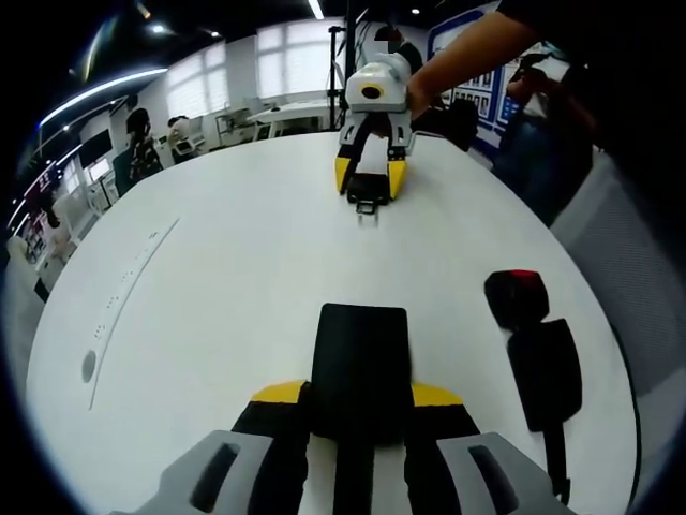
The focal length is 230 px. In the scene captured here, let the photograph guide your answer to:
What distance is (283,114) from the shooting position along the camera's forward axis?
1349 millimetres

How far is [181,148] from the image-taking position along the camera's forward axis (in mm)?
2119

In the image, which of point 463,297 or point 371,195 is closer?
point 463,297

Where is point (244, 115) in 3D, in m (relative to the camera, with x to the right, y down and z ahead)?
(-1.787, -2.620, 2.717)

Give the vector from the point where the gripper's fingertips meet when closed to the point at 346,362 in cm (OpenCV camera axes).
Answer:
(-0.7, -1.7, -1.2)

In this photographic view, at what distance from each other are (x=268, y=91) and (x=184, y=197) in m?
3.682

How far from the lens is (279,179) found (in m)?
0.355

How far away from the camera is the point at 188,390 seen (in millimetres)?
121

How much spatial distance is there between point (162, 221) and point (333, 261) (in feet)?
1.113

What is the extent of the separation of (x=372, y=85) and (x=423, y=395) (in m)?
0.311

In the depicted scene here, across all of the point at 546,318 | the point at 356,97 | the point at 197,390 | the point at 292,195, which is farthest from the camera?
the point at 292,195

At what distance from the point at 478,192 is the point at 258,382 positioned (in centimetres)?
41.3

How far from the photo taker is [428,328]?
0.164 m

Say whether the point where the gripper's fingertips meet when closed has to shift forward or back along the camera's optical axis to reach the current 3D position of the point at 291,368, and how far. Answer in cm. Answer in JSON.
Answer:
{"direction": "forward", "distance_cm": 2.6}

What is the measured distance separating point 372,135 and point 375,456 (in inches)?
28.18

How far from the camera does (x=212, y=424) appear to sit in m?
0.107

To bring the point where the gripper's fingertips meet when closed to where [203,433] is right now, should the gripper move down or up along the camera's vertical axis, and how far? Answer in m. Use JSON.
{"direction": "down", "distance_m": 0.049}

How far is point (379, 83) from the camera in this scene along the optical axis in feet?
0.663

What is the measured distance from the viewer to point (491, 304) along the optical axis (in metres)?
0.172

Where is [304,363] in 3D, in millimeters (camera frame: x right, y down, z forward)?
(-34, 60, 145)

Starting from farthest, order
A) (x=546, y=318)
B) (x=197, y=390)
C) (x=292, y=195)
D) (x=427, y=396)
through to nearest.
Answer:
(x=292, y=195) > (x=546, y=318) > (x=197, y=390) > (x=427, y=396)

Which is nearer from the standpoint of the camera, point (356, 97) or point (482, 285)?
point (482, 285)

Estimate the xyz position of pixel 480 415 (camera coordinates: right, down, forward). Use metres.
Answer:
(0.085, 0.094, 0.114)

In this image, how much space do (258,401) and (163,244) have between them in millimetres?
301

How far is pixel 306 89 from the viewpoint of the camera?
264.0 cm

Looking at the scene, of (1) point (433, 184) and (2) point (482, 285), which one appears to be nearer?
(2) point (482, 285)

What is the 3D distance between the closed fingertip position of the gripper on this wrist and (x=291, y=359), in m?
0.057
